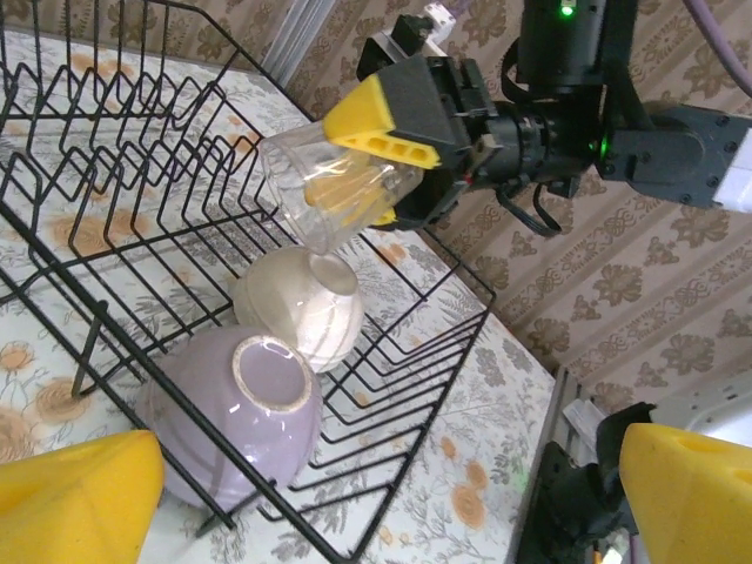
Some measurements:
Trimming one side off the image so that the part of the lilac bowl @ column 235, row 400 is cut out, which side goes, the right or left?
left
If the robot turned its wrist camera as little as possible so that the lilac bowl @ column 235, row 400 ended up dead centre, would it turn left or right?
left
